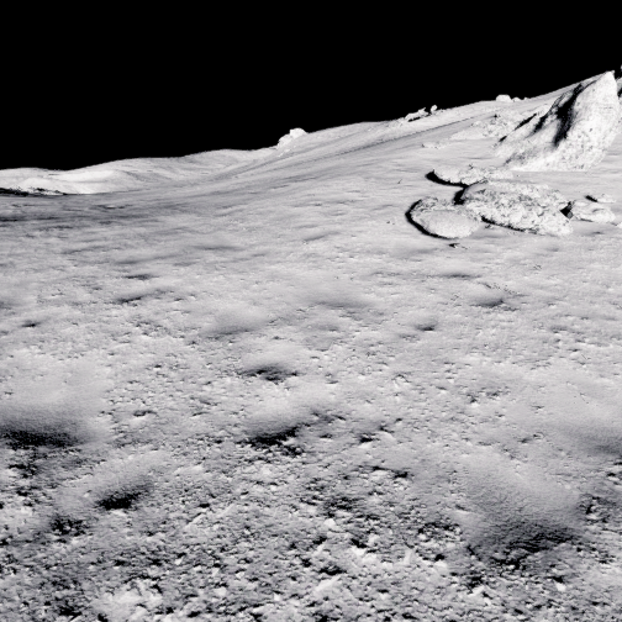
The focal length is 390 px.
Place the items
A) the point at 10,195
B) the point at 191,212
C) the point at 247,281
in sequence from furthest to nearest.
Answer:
the point at 10,195
the point at 191,212
the point at 247,281

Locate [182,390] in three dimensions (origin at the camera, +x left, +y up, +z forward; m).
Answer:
(1.47, -0.91, 4.49)

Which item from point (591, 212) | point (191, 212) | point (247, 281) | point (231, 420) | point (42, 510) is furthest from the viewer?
point (191, 212)

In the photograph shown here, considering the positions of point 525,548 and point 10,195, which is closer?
point 525,548

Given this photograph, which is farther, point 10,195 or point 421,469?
point 10,195

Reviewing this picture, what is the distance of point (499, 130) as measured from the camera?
1600 cm

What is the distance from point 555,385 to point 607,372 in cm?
75

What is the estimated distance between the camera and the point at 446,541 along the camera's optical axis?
8.91 feet

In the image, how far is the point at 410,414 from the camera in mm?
3992

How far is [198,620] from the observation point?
2319 mm

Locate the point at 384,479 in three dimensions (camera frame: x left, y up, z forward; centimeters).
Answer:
(-62, -142, 325)

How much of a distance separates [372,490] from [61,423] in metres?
3.23

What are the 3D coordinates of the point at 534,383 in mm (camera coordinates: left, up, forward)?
(-2508, -811, 4332)

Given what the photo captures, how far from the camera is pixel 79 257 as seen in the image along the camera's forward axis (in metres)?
9.15

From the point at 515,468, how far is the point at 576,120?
41.5 feet

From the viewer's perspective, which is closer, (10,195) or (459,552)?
(459,552)

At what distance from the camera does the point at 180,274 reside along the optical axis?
7.56m

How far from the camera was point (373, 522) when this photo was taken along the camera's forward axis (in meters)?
2.88

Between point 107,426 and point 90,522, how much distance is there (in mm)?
1185

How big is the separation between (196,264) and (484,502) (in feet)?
21.9

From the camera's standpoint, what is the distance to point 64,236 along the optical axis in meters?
11.4

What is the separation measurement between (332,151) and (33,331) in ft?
157

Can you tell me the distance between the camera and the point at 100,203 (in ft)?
63.4
